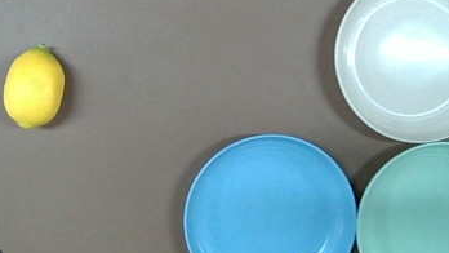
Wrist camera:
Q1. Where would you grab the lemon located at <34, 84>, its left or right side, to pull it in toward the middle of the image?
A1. right

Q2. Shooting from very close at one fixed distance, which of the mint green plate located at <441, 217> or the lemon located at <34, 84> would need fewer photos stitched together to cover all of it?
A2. the lemon

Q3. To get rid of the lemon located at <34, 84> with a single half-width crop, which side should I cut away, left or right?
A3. left

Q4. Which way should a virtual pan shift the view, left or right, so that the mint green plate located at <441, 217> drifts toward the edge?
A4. left

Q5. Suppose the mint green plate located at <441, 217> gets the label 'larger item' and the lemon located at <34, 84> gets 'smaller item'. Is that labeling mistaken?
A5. no

